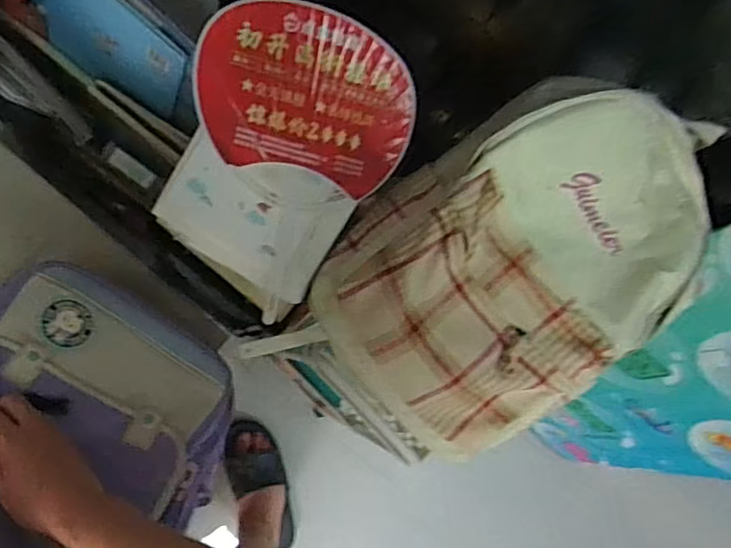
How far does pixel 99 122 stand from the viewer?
0.964 m

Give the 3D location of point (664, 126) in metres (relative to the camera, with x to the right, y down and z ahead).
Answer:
(0.289, -0.139, 0.655)

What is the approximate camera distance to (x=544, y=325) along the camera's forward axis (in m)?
0.648

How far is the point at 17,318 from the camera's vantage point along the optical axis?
23.71 inches

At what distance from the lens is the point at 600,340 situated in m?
0.641

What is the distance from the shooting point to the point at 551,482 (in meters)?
1.446

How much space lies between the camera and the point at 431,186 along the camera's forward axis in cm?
64.7

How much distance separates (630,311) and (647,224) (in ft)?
0.319

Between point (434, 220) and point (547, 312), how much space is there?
0.514 ft

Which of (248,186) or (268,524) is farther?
(268,524)

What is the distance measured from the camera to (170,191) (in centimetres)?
58.4

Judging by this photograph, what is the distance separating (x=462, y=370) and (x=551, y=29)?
552 millimetres

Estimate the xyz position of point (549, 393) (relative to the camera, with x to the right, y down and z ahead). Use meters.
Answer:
(0.196, 0.134, 0.670)

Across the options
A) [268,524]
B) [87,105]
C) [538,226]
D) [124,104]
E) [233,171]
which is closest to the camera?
[233,171]

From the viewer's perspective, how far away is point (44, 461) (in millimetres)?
480

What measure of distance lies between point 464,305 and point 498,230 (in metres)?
0.087

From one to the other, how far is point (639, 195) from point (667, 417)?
0.490 metres

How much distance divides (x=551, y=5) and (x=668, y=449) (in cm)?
74.2

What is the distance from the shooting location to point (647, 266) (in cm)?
68.4

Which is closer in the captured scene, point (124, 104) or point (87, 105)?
point (124, 104)

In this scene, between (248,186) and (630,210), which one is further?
(630,210)

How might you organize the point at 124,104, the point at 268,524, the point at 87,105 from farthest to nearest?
1. the point at 268,524
2. the point at 87,105
3. the point at 124,104

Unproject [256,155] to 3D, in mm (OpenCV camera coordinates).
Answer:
(-113, -116, 611)
